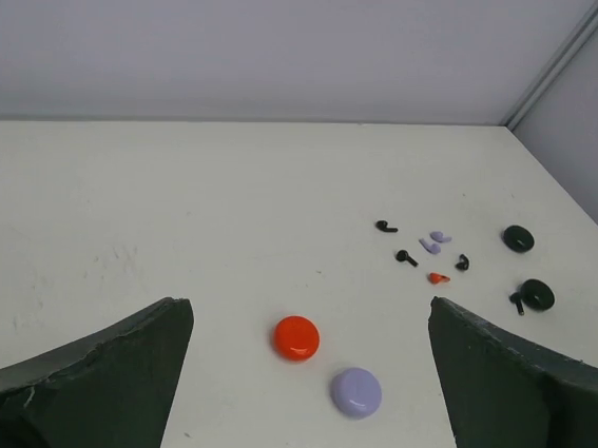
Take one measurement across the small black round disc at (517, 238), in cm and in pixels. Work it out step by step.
Real span ~ 4.8 cm
Endpoints: (506, 230), (532, 248)
Span in pixels = sqrt((532 - 506)**2 + (248 - 230)**2) = 32 px
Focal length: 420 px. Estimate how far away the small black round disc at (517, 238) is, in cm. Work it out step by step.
Depth = focal length * real span / span in pixels = 420 * 4.8 / 32 = 63.0 cm
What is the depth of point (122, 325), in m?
0.112
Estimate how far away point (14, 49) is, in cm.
46.9
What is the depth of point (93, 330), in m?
0.387
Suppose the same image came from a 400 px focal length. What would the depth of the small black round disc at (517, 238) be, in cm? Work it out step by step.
Depth = focal length * real span / span in pixels = 400 * 4.8 / 32 = 60.0 cm
